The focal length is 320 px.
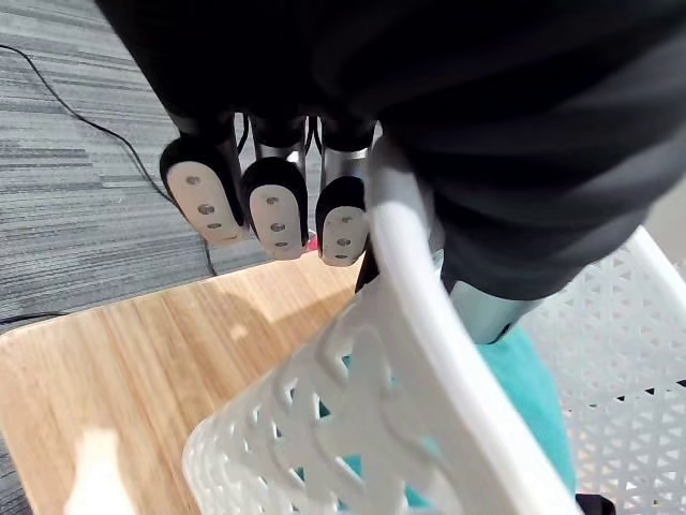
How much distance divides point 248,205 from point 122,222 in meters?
0.878

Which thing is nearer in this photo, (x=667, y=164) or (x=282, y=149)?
(x=667, y=164)

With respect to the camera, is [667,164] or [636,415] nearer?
[667,164]

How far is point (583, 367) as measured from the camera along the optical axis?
0.764 feet

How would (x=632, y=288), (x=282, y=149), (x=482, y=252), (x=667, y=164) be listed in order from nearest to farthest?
(x=667, y=164) → (x=482, y=252) → (x=282, y=149) → (x=632, y=288)

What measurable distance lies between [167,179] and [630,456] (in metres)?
0.307

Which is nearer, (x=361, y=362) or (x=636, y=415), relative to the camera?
(x=361, y=362)

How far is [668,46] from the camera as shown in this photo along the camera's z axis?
0.039m

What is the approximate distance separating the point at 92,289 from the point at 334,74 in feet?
2.868

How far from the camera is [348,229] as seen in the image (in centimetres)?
10.9

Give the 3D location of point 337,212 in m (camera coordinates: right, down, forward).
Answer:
(-0.004, -0.017, 0.101)

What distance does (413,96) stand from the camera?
0.053 meters

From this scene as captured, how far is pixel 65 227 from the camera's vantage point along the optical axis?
29.11 inches

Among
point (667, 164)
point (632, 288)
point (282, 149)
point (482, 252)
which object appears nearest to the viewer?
point (667, 164)

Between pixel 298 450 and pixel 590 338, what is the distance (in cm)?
23.8

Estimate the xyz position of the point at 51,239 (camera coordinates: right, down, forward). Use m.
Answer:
(-0.662, -0.063, 0.718)

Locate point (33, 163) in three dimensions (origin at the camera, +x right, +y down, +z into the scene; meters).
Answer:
(-0.750, -0.248, 0.762)

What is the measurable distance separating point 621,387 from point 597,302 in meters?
0.058

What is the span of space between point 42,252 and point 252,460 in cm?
88.5

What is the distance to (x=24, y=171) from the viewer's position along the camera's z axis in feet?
2.447

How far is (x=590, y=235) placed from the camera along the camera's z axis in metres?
0.061

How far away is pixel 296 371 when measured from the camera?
71 millimetres

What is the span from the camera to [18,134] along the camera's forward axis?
2.525ft
